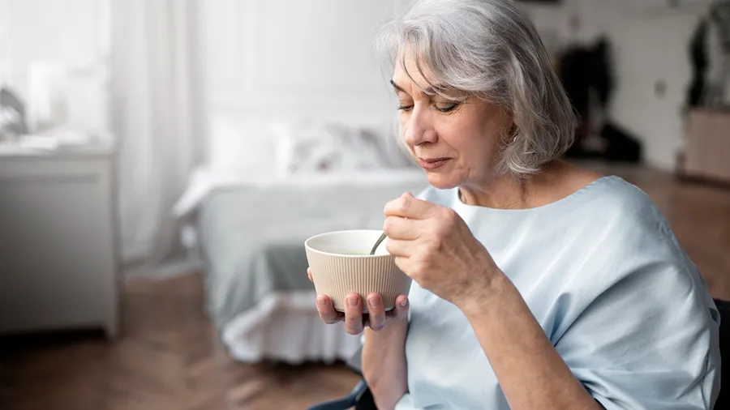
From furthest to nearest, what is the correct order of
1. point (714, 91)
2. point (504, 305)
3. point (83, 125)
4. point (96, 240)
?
point (714, 91) > point (83, 125) > point (96, 240) > point (504, 305)

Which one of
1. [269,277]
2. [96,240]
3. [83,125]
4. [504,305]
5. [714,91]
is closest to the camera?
[504,305]

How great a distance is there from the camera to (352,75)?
176 inches

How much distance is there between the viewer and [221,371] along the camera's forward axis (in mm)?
2680

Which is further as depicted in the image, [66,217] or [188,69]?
[188,69]

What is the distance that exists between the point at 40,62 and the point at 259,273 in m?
1.99

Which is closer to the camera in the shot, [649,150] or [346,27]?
[346,27]

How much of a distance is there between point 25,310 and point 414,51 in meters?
2.52

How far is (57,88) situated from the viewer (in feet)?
10.7

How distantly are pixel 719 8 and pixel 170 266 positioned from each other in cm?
622

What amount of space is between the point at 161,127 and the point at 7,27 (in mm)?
925

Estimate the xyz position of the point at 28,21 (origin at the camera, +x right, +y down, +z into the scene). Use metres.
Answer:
(-1.70, -0.93, 3.63)

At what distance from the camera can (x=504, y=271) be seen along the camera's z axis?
1002 millimetres

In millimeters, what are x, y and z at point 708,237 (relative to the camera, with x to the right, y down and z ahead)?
(2317, 222, 4836)

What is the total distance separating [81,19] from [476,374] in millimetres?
3476

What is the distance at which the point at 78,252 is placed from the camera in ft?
9.61

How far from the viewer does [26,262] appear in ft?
9.45

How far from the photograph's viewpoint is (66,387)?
2.53 metres

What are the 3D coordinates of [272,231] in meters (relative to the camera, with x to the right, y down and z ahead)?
(-0.34, 0.10, 2.63)

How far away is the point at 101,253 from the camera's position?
2.96m

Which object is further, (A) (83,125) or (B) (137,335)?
(A) (83,125)

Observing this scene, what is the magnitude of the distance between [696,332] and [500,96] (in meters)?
0.37

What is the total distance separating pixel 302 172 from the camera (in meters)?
3.80
